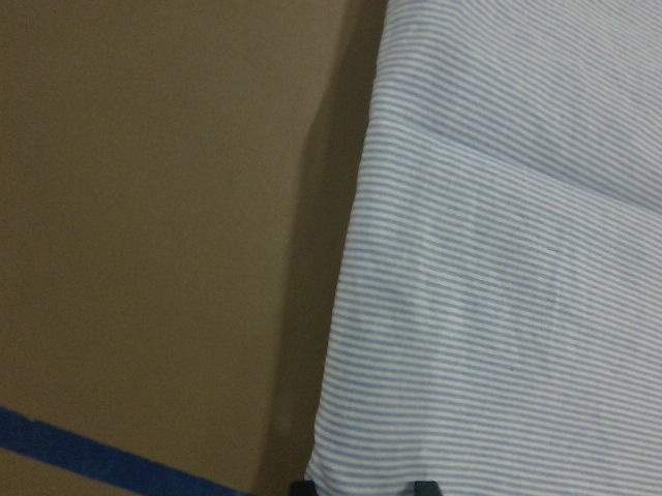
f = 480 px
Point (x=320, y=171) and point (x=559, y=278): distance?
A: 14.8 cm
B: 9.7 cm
B
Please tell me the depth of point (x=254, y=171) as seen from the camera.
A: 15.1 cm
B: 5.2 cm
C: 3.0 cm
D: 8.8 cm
A
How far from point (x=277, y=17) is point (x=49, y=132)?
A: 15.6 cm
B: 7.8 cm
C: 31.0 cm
B
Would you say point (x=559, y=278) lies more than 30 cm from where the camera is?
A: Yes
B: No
B
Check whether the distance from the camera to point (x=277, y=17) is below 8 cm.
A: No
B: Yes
A
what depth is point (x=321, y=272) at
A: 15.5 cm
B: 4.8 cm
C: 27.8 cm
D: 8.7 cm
A
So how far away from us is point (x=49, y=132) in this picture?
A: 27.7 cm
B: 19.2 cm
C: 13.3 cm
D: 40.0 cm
C
